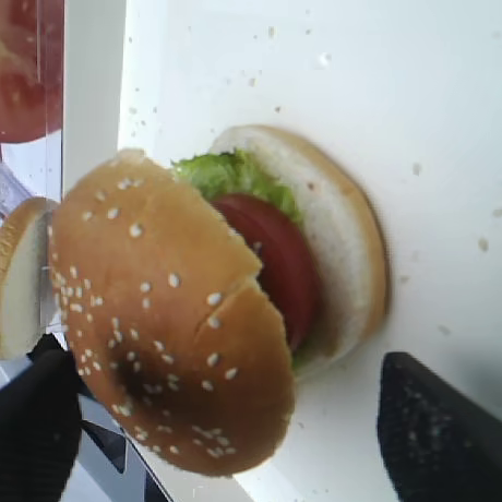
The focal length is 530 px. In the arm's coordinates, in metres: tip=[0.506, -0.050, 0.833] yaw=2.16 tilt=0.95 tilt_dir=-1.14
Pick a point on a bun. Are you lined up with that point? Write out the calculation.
Bun: at (177, 343)
Going straight down, the gripper lands at: (228, 392)
Gap right in the image ≈ -0.005 m
Gap up in the image ≈ 0.013 m
Image right, in the arm's axes = (cos(yaw), sin(yaw)) = (cos(2.16), sin(2.16)) = (-0.556, 0.831)
Image up, in the arm's axes = (-sin(yaw), cos(yaw)) = (-0.831, -0.556)
Move = gap right × image right + gap up × image up = -0.005 × (-0.556, 0.831) + 0.013 × (-0.831, -0.556) = (-0.008, -0.011) m
New position = tip + move = (0.506, -0.050) + (-0.008, -0.011) = (0.498, -0.061) m
Distance to move = √((-0.008)² + (-0.011)²) = 0.014 m
Lined up (within 0.02 m)? 0.014 < 0.02, so yes
